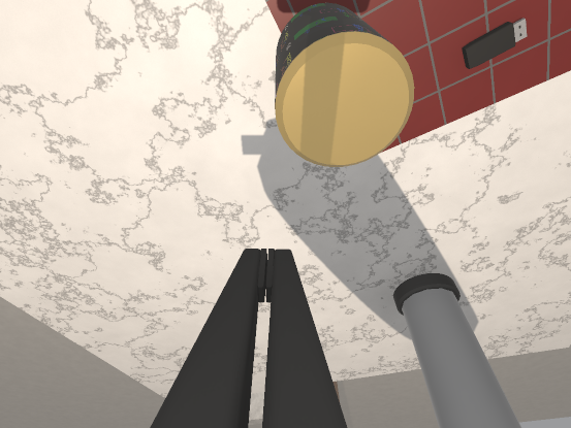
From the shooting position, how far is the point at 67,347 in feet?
6.726

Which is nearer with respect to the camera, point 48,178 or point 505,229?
point 48,178

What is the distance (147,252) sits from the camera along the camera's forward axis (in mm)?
394

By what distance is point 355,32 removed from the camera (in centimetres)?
13.7

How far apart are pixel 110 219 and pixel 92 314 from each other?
22.5cm

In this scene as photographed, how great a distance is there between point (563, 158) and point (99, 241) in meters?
0.528

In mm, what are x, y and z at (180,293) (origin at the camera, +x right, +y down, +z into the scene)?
(-155, 116, 455)

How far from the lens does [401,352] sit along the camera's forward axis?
23.53 inches

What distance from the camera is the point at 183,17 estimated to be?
222mm

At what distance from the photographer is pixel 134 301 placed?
46.7 centimetres

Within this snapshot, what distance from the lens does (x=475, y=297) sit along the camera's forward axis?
478 millimetres

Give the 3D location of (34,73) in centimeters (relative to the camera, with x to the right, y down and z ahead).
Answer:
(-20.5, -11.5, 24.7)

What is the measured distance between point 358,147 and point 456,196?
0.227m

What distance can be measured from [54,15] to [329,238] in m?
0.330

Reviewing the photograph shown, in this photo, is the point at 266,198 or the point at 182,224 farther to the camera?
the point at 182,224

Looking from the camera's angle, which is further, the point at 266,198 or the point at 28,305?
the point at 28,305

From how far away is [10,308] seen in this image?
1742mm
